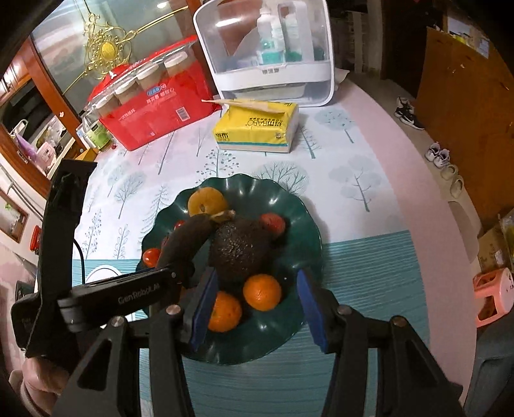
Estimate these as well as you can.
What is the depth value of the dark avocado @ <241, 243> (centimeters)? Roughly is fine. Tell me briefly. The estimated depth of the dark avocado @ <241, 243> from the camera is 18cm.
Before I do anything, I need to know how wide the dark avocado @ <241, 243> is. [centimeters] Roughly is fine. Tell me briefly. Side to side, the width of the dark avocado @ <241, 243> is about 6cm.
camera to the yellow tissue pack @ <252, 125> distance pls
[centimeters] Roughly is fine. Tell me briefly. The camera is separated from the yellow tissue pack @ <252, 125> by 28cm.
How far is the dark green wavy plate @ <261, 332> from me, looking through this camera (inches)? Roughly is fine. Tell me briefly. The z-distance from the camera to the dark green wavy plate @ <261, 332> is 7in.
